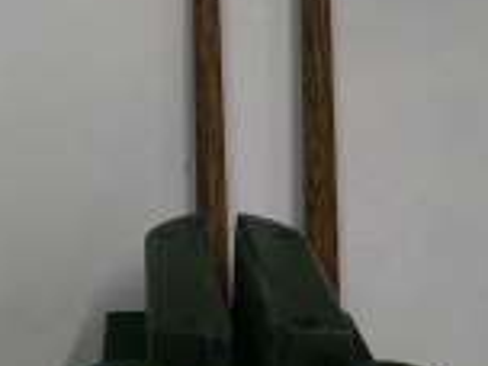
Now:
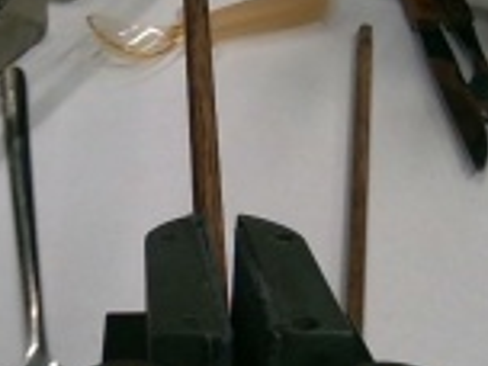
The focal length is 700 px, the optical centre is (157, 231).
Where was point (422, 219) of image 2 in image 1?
[434, 47]
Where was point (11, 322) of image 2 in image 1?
out of view
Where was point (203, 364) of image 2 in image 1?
on the gripper
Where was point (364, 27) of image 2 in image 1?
out of view
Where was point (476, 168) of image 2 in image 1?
out of view
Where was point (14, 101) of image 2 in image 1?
out of view
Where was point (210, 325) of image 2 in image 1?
on the gripper
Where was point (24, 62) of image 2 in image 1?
out of view
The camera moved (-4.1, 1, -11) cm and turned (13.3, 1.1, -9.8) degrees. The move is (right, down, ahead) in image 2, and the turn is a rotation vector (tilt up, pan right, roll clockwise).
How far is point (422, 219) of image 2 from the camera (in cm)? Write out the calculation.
Same point in image 1: (434, 47)
Lens distortion: small
With the camera's turn undone = (434, 47) rotated by (-13.3, -1.1, 9.8) degrees = (425, 260)
Disparity in y = 260 - 219 = 41 px
Pixels from centre = 260 - 231 = 29 px
Depth = (focal length × move down - pixels from centre × move ahead) / disparity = (700 × 1 - 29 × (-11)) / 41 = (700 - (-319)) / 41 = 1019 / 41 = 24.9 cm
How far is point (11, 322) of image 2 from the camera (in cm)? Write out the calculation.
Same point in image 1: out of view, so can't triangulate
Estimated depth ≈ 20.7 cm
